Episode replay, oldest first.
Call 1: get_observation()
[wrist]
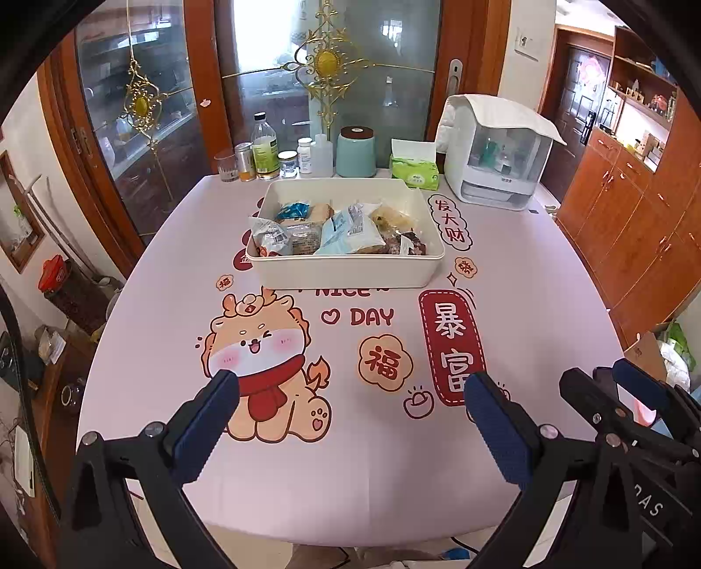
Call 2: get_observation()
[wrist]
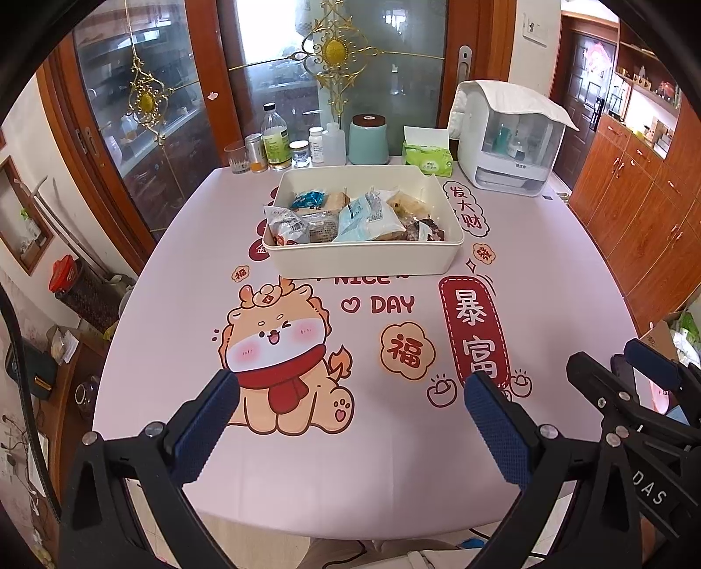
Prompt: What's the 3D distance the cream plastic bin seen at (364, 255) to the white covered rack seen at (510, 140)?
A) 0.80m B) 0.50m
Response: B

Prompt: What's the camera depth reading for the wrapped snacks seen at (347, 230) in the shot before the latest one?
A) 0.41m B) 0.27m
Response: A

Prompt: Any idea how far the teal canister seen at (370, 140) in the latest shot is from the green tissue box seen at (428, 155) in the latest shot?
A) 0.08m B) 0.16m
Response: B

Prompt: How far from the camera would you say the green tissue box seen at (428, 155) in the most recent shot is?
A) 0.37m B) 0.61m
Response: B

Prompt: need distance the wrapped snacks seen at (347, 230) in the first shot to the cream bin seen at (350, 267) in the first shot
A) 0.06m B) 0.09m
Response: A

